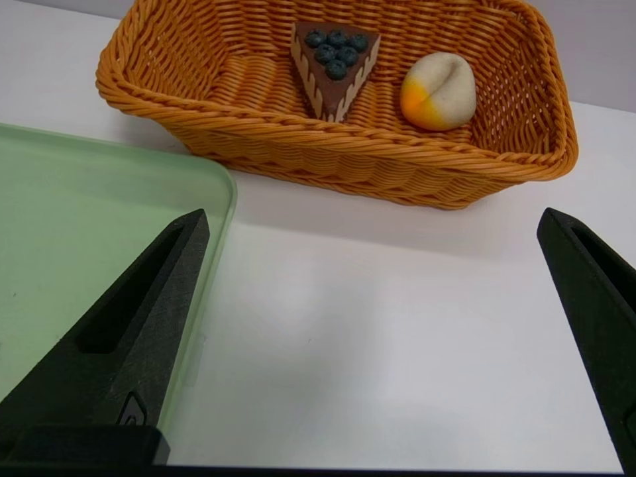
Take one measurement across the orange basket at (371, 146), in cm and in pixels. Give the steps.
Real size ≈ 28.7 cm
Edges: (108, 105), (570, 105)
Apparent size = 570 − 108 = 462 px
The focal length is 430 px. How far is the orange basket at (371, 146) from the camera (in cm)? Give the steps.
Depth = focal length × real size ÷ apparent size = 430 × 28.7 ÷ 462 = 26.7 cm
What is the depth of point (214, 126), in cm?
24.2
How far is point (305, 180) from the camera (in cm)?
32.8
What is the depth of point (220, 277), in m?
0.285
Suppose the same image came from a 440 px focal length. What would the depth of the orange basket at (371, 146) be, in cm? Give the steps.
Depth = focal length × real size ÷ apparent size = 440 × 28.7 ÷ 462 = 27.3 cm
